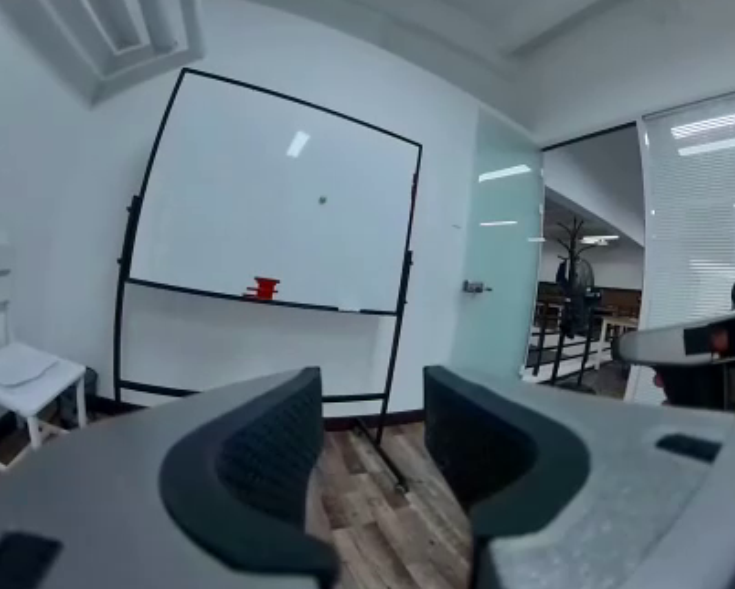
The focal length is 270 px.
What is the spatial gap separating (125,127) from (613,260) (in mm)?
5086

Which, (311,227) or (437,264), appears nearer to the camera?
(311,227)

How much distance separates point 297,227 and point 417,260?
875mm

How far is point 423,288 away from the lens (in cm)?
178.6

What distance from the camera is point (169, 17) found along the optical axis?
724 mm

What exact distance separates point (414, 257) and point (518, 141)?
1464mm

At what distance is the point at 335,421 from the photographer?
172.3 cm

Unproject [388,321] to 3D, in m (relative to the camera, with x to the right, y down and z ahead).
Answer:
(0.130, 0.168, 1.747)

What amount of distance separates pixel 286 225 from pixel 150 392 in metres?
0.92

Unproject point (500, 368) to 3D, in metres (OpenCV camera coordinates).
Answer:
(1.057, 0.629, 2.139)

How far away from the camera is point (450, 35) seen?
5.626ft

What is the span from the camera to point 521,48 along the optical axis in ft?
6.44

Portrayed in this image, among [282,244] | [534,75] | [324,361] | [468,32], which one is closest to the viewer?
[282,244]

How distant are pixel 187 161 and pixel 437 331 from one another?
1722 mm

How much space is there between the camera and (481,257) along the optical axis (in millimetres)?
1916

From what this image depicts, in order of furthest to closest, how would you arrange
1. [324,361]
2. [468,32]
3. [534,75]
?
[534,75]
[468,32]
[324,361]

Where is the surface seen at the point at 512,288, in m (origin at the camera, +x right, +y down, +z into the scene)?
(1.161, -0.019, 2.079)

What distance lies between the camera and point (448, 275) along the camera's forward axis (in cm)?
185.0

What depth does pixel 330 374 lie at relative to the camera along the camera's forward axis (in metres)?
1.65

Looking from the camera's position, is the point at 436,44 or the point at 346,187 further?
the point at 436,44

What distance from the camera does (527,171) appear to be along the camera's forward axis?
2020 mm

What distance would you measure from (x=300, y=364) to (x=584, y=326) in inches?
104.82

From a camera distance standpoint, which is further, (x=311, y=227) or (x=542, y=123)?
(x=542, y=123)
